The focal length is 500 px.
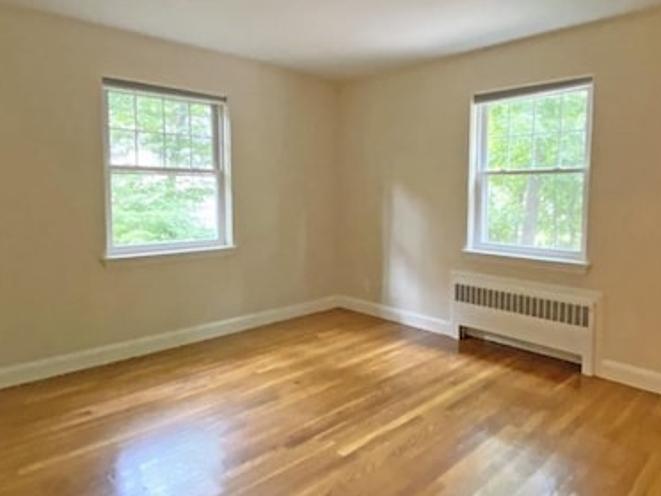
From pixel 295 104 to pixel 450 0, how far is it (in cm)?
225

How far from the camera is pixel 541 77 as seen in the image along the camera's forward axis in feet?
11.1

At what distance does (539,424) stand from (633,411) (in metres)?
0.61

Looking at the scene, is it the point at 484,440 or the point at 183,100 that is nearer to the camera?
the point at 484,440

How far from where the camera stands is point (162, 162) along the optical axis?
4096 millimetres

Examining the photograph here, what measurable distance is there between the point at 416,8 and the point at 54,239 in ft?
9.34

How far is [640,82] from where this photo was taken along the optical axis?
2.87 metres

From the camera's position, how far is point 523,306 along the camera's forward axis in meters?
3.63

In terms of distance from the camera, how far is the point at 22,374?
3.53m

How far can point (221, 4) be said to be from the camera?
3065 mm

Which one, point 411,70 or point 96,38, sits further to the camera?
point 411,70

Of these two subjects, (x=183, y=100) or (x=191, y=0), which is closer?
(x=191, y=0)

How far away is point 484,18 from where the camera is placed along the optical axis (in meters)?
3.06

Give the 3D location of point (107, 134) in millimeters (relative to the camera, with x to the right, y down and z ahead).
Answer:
(-1582, -836, 3752)

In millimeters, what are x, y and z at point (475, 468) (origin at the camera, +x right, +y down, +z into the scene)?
(675, 1004, 2276)

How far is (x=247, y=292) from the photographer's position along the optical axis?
4662 millimetres

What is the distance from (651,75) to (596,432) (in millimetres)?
2154

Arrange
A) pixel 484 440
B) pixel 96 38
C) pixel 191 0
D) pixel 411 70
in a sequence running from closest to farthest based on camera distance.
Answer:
pixel 484 440, pixel 191 0, pixel 96 38, pixel 411 70

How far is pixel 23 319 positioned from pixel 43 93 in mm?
1482

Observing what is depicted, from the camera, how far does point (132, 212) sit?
3989 mm

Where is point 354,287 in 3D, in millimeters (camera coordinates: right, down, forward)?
(277, 393, 5210)

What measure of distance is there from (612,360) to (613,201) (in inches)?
41.6

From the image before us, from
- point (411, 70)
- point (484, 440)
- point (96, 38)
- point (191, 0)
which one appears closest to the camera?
point (484, 440)
